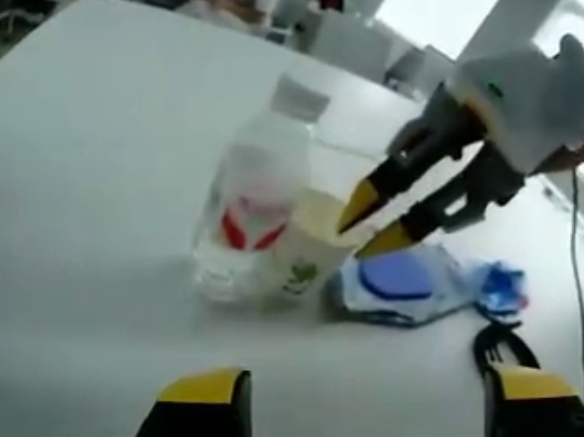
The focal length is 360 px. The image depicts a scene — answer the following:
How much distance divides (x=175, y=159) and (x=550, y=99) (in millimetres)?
363

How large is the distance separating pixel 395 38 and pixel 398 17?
0.967 ft

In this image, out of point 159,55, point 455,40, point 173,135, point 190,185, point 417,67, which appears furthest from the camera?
point 455,40

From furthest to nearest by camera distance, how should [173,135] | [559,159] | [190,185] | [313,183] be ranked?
[313,183] → [173,135] → [190,185] → [559,159]

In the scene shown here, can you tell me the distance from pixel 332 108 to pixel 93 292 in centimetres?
64.4

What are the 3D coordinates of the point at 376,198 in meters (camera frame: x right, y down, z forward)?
(0.060, -0.014, 0.252)

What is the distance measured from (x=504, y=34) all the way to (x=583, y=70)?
3.281 m

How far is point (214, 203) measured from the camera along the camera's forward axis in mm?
236

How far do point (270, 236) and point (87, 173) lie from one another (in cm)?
21.1

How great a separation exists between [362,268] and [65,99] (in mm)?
421

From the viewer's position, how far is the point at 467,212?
8.58 inches

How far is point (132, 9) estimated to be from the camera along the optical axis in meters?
0.756

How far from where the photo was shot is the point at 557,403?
0.227 ft

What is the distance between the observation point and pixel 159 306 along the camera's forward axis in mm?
253

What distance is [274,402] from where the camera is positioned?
23.1cm

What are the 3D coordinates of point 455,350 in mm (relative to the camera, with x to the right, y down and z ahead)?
(170, 144, 342)

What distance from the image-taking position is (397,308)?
0.346 m

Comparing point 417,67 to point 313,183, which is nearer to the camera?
point 313,183

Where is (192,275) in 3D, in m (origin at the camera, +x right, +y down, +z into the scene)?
(-0.083, 0.046, 0.288)

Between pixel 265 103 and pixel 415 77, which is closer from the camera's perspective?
pixel 265 103

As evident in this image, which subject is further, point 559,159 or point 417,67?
point 417,67

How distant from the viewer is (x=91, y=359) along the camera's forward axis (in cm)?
19.8

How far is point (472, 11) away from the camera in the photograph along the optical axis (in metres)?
2.834
